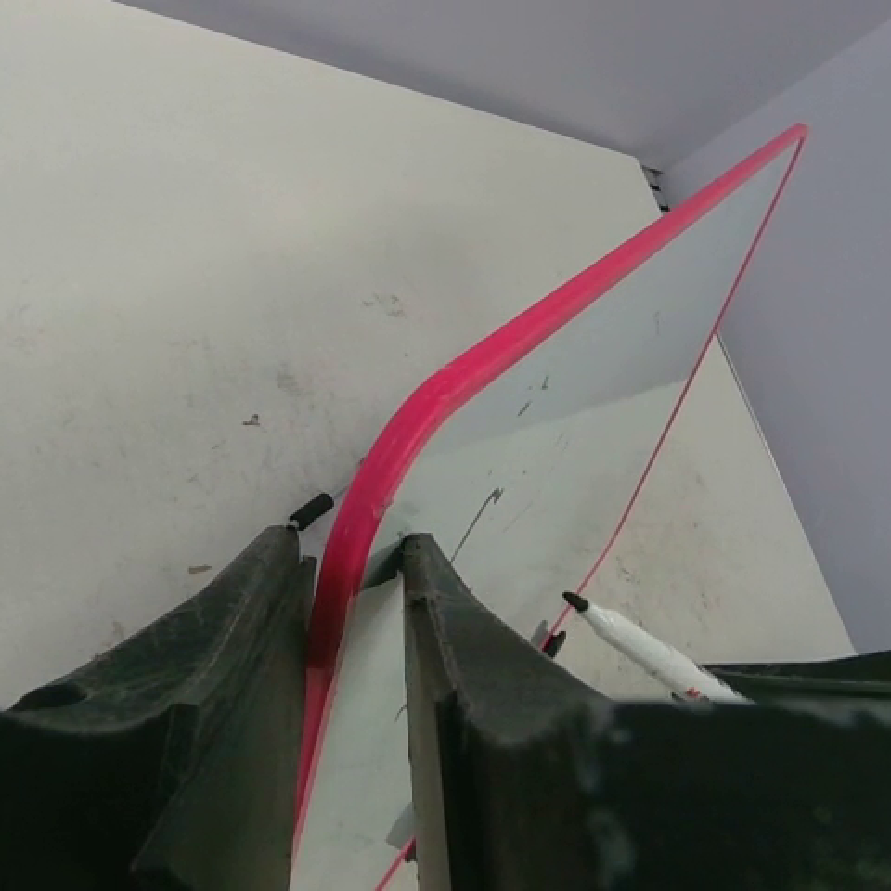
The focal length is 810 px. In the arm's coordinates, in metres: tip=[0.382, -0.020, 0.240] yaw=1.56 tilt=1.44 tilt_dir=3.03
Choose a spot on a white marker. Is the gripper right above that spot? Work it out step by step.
White marker: at (658, 650)
Spot straight below the gripper: (350, 546)
Gap right in the picture ≈ 0.114 m
Gap up in the picture ≈ 0.004 m
Picture right, in the arm's axes = (cos(yaw), sin(yaw)) = (cos(1.56), sin(1.56)) = (0.011, 1.000)
Picture up, in the arm's axes = (-sin(yaw), cos(yaw)) = (-1.000, 0.011)
Move = gap right × picture right + gap up × picture up = 0.114 × (0.011, 1.000) + 0.004 × (-1.000, 0.011) = (-0.003, 0.114) m
Goal = tip + move = (0.382, -0.020) + (-0.003, 0.114) = (0.379, 0.094) m
Length of the move = √((-0.003)² + 0.114²) = 0.114 m
Lined up (within 0.02 m)? 0.114 ≥ 0.02, so no
